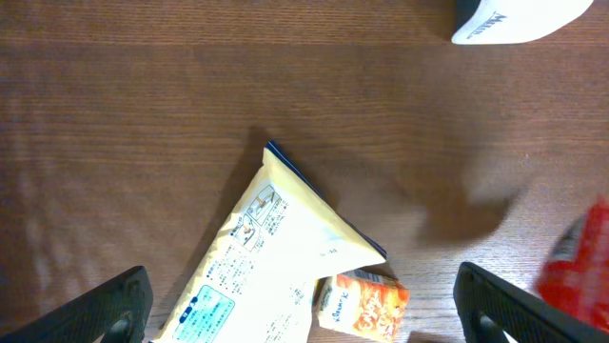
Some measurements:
The sideways correction needed to align the end effector with the orange carton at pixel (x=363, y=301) is five centimetres right.
For pointing at the orange carton, the required shift in the wrist image is down.
